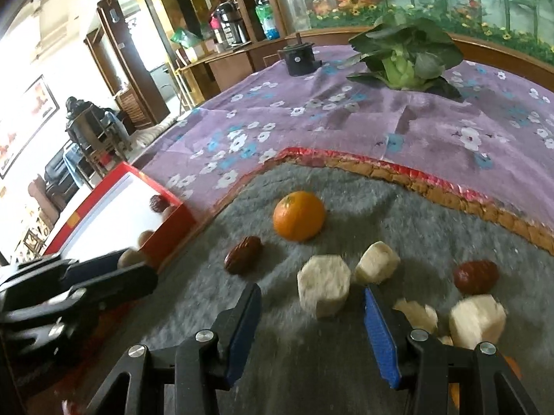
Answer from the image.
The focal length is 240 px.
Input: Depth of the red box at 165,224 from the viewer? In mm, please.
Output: About 170 mm.
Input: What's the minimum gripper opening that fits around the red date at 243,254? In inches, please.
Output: 0.7 in or so.
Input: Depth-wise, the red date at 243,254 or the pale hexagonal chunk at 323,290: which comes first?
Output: Pretty sure it's the pale hexagonal chunk.
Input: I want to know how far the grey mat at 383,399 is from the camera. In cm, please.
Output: Approximately 9.2 cm.
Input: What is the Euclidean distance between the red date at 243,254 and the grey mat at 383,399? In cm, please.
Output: Best guess: 11.8 cm.
